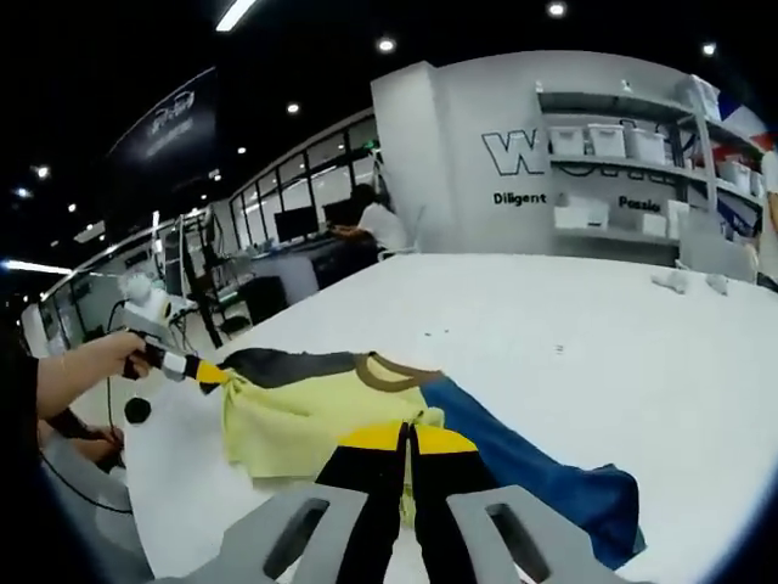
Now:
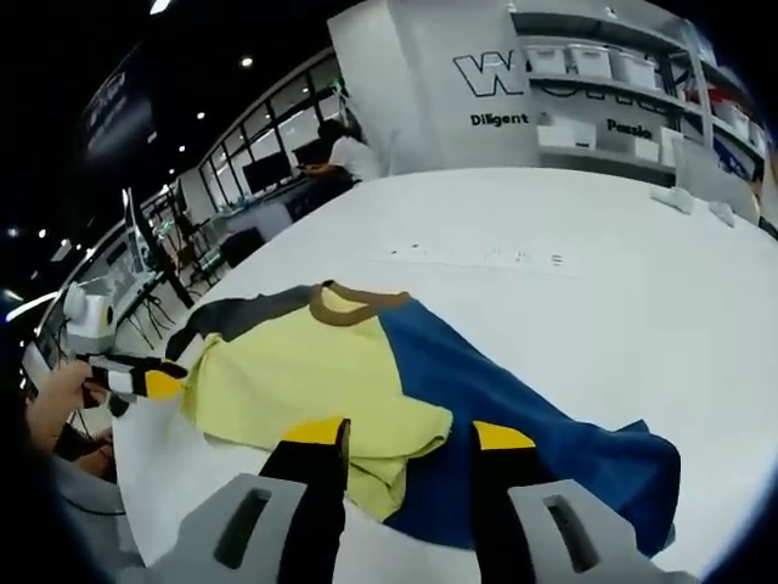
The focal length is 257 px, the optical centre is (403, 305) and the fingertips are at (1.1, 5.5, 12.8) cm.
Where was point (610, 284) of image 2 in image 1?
[606, 365]
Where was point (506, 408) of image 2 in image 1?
[511, 455]
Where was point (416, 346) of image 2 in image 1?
[450, 412]
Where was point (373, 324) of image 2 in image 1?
[415, 392]
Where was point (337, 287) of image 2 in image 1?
[380, 359]
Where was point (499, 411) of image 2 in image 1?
[505, 458]
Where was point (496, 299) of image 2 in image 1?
[513, 380]
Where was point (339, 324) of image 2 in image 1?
[384, 389]
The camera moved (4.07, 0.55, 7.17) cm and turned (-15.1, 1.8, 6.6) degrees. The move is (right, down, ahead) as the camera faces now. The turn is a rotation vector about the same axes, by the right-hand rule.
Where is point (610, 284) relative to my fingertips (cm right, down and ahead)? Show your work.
Same point in image 1: (606, 365)
Lens distortion: too large to triangulate
Depth by eye: about 21.7 cm
Right of the camera: about 23.1 cm
Down from the camera: about -2.4 cm
From the fingertips = (right, down, depth) - fingertips = (23.1, -2.4, 21.7) - (1.1, 5.5, 12.8) = (22.0, -7.9, 8.9) cm
Is that point where the fingertips would close? no
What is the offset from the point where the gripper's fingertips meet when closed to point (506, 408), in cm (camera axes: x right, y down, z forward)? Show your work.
Same point in image 1: (511, 455)
Lens distortion: too large to triangulate
Depth by eye: about 15.2 cm
Right of the camera: about 6.9 cm
Down from the camera: about 6.8 cm
From the fingertips = (right, down, depth) - fingertips = (6.9, 6.8, 15.2) - (1.1, 5.5, 12.8) = (5.8, 1.3, 2.4) cm
Is that point where the fingertips would close? no
